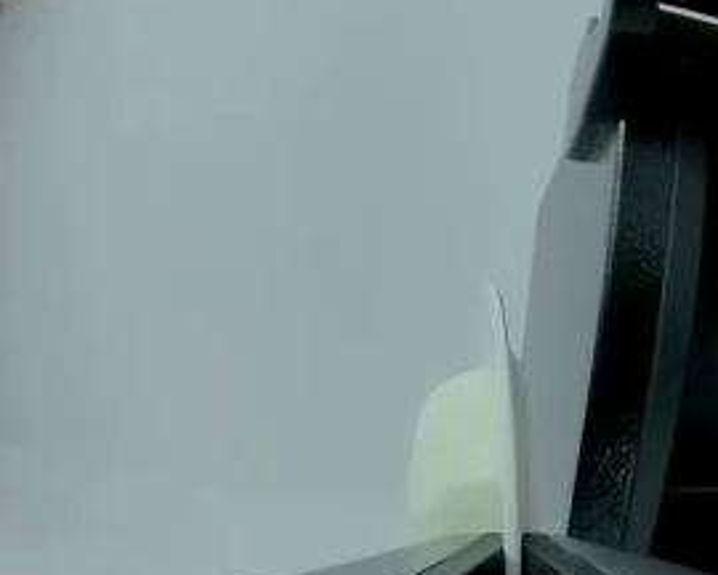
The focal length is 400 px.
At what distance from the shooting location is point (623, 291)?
0.11 m

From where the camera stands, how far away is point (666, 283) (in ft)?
0.33

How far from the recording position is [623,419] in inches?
4.07

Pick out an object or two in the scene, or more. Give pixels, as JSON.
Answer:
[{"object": "plate", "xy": [506, 472]}]

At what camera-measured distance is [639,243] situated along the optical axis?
10.6 centimetres
